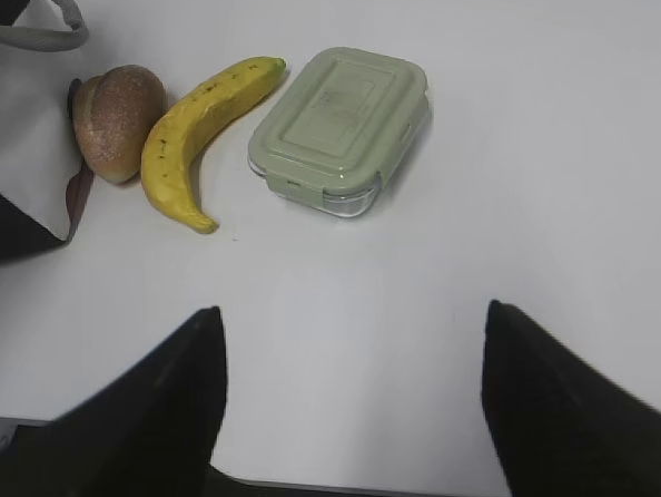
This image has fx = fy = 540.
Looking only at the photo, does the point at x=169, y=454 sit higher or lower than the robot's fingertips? In the photo, the point at x=169, y=454 appears lower than the robot's fingertips.
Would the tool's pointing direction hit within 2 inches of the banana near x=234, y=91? no
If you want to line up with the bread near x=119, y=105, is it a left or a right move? Should be left.
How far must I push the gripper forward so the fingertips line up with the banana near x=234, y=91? It's 15.2 inches.
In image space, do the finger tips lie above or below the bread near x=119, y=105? In the photo, the finger tips are below the bread near x=119, y=105.
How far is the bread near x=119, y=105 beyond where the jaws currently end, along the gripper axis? About 13.5 inches along the axis.
